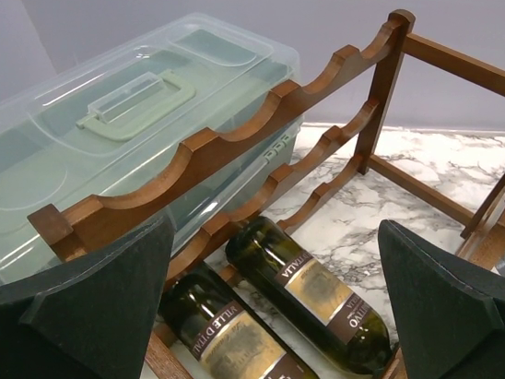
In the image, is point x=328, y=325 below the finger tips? Yes.
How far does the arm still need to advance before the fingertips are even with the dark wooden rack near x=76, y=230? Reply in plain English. 3.5 centimeters in the pointing direction.
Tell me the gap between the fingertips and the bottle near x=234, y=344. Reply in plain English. 24.0 centimeters.
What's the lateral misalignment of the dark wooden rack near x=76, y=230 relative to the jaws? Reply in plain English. Estimate: 12.3 centimeters to the left.
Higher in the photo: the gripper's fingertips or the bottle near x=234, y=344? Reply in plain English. In the photo, the gripper's fingertips appear higher than the bottle near x=234, y=344.
